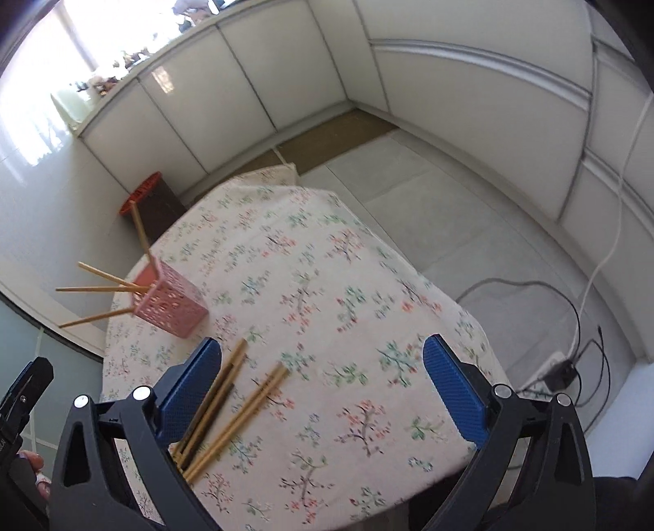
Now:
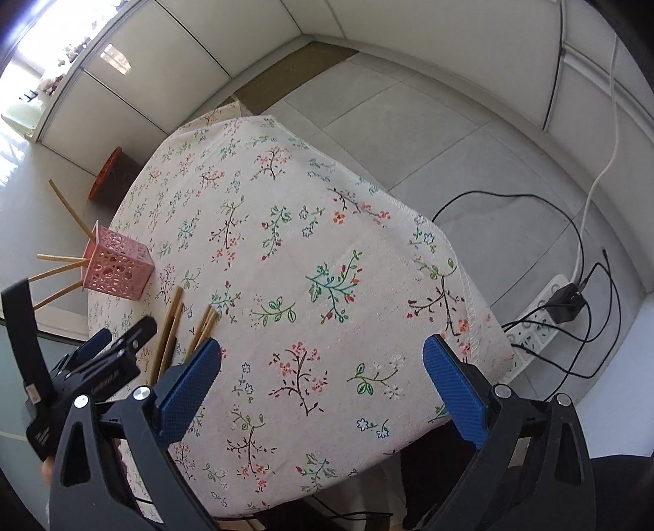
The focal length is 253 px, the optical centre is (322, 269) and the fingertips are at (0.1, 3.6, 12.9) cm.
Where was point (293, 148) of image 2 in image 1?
[361, 233]
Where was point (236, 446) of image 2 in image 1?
[290, 483]
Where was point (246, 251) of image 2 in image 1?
[321, 321]
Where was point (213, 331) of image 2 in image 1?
[281, 384]
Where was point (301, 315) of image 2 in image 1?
[372, 379]
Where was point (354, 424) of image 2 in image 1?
[407, 462]
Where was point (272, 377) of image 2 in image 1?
[339, 426]
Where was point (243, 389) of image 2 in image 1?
[308, 435]
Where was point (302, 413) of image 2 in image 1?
[363, 455]
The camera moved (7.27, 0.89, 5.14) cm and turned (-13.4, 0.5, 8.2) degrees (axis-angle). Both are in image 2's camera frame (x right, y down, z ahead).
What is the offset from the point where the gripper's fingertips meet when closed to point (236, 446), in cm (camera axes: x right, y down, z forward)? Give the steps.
Match in image 1: (290, 483)
Lens distortion: too large to triangulate
Estimated depth ≈ 17.9 cm
Right of the camera ≈ -7.9 cm
Down from the camera ≈ 16.2 cm
From the fingertips = (right, down, depth) − fingertips = (-7.9, 16.2, 17.9) − (0.1, 3.6, 12.9) = (-8.0, 12.6, 5.0) cm
Between the fingers? no
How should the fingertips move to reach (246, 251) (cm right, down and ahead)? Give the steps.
Match in image 1: (321, 321)
Lens distortion: small
With the camera's turn undone = (321, 321) rotated by (13.4, -0.5, -8.2) degrees = (322, 261)
Disparity in x = 322 − 246 = 76 px
Pixels from centre = 322 − 322 = 0 px
Depth = (focal length × move right − pixels from centre × move ahead) / disparity = (253 × 7.27 − 0 × 5.14) / 76 = (1839.31 − 0) / 76 = 1839.31 / 76 = 24.2 cm
Right of the camera ≈ -7.6 cm
Down from the camera ≈ -1.8 cm
From the fingertips = (right, down, depth) − fingertips = (-7.6, -1.8, 24.2) − (0.1, 3.6, 12.9) = (-7.7, -5.4, 11.3) cm
Between the fingers? no
